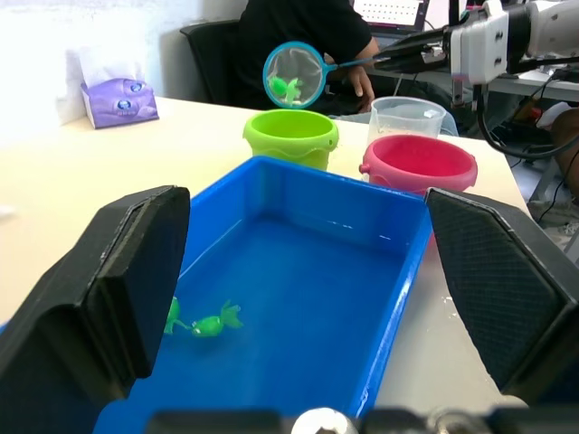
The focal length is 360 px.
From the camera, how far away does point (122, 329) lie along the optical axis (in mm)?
62

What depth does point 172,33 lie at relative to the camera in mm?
897

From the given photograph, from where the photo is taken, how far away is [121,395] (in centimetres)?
6.8

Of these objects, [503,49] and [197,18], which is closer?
[503,49]

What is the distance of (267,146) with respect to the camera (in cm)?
38.9

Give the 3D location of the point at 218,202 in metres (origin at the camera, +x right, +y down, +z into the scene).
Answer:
(-0.065, -0.014, 0.331)

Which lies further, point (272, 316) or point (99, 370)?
point (272, 316)

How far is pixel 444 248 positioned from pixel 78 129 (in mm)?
745

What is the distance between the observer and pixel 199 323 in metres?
0.259

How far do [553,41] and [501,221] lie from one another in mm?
338

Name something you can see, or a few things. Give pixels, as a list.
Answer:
- clear cup [407,115]

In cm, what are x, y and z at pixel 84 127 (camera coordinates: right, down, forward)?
(-38.7, -16.9, 66.9)

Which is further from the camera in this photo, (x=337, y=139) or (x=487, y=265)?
(x=337, y=139)

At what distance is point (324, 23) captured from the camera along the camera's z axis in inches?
38.18

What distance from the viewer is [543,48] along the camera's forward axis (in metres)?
0.307

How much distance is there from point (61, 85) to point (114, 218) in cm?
77.2

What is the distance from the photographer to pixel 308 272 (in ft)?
1.084
